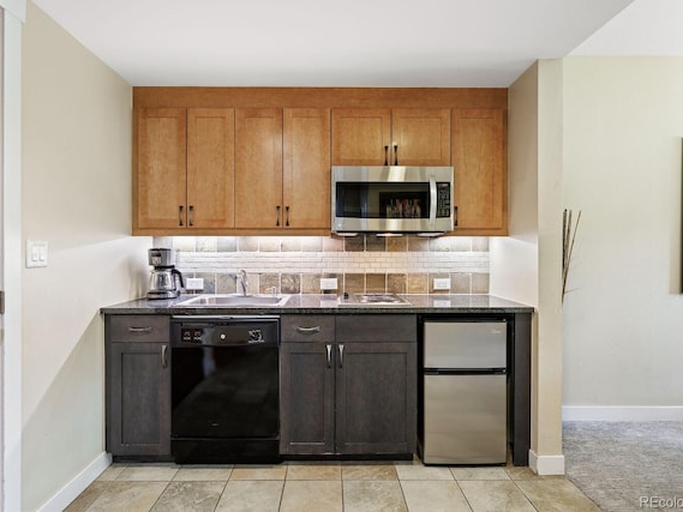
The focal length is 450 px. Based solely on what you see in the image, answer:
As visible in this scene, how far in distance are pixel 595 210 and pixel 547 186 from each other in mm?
1032

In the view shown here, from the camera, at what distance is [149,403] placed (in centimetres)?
259

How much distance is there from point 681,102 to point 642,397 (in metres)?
2.19

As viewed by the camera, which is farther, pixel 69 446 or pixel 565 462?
pixel 565 462

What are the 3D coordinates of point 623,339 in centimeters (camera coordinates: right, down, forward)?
(208, 62, 337)

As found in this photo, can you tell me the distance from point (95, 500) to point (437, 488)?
176 cm

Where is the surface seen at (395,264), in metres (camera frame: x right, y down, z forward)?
(0.40, 0.06, 3.34)

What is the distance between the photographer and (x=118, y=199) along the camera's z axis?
2.80 metres

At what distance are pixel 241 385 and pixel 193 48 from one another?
1.90 metres

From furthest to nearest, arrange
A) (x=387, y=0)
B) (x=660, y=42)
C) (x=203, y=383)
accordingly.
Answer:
(x=660, y=42) > (x=203, y=383) > (x=387, y=0)

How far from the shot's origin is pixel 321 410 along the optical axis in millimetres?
2609

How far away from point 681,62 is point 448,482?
11.1 ft

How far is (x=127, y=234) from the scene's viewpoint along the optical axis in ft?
9.64

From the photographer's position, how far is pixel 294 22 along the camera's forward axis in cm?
217

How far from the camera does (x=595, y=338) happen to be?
338cm

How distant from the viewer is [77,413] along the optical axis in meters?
2.31

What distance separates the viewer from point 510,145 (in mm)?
2988

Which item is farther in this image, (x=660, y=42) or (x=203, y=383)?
(x=660, y=42)

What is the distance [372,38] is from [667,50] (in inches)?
92.5

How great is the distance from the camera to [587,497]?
233 centimetres

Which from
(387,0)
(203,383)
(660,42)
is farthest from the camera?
(660,42)

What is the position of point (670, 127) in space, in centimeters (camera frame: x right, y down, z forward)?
(241, -94, 335)

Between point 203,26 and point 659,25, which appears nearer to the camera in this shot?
point 203,26
